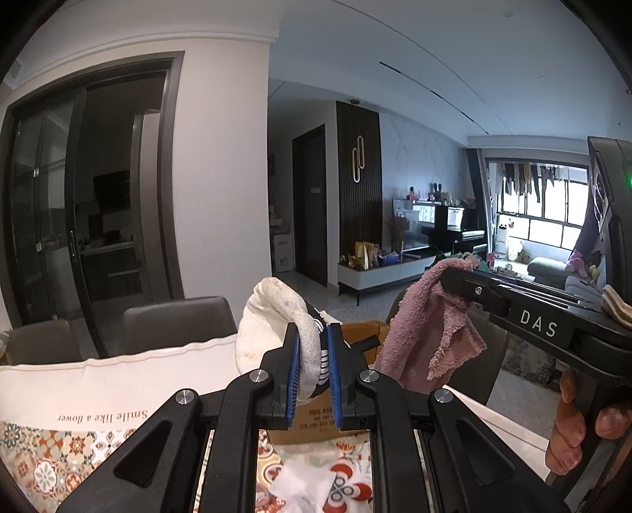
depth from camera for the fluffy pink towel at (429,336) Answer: 16.8 cm
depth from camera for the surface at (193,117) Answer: 107.9 cm
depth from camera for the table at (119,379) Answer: 41.0 cm
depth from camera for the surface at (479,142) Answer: 325.3 cm
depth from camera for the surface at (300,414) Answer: 29.5 cm
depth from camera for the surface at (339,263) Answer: 274.6 cm
